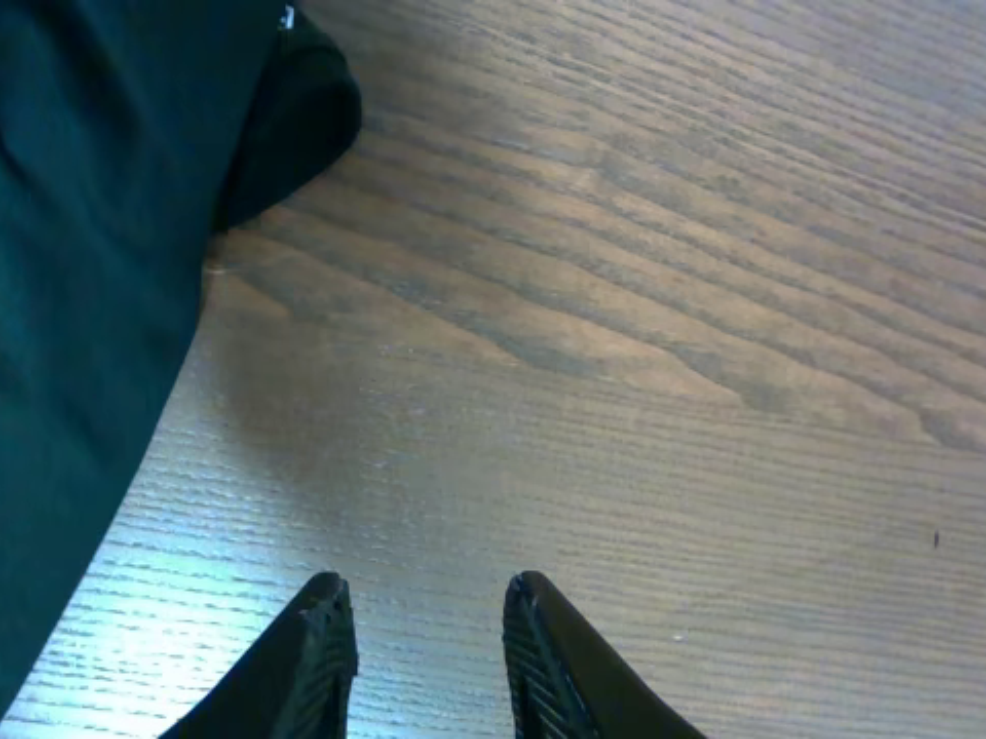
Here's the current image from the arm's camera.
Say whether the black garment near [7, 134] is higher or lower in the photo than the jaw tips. higher
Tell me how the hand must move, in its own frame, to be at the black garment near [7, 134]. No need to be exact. left 0.10 m, up 0.05 m, forward 0.10 m
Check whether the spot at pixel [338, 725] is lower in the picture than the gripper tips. yes
